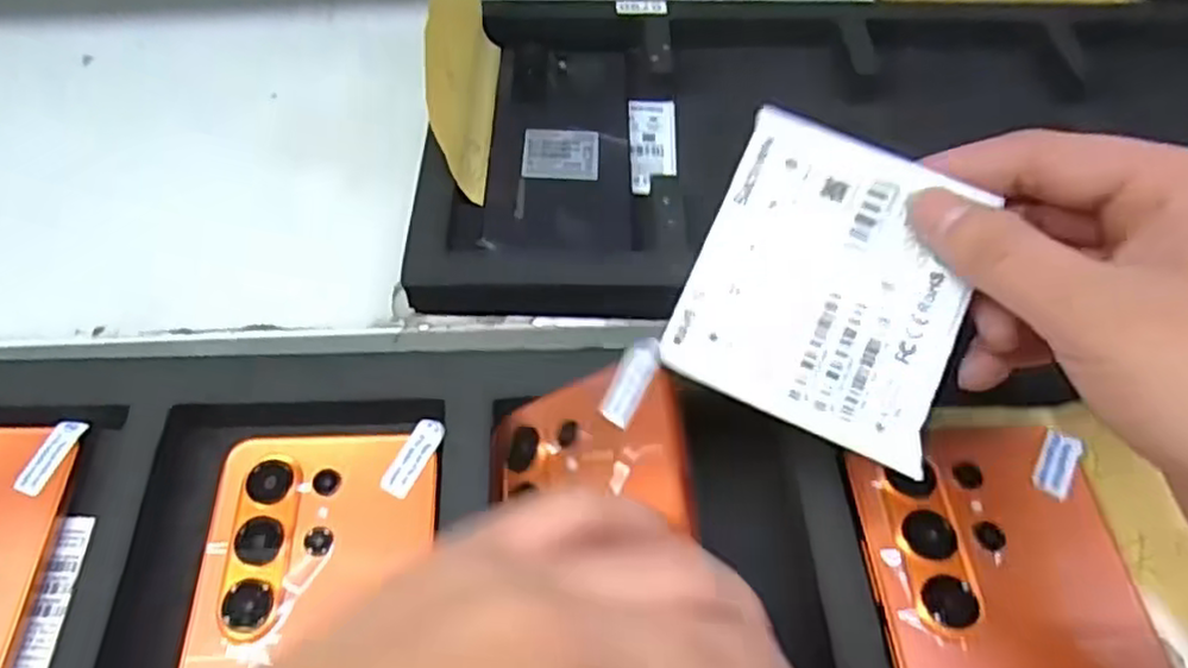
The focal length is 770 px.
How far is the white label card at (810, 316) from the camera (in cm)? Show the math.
Opposite edges: (704, 237), (955, 346)
Real span: about 8.0 cm
Apparent span = sqrt((955 - 704)^2 + (346 - 237)^2) = 274 px
Distance = focal length * real span / apparent span = 770 * 8.0 / 274 = 22.5 cm
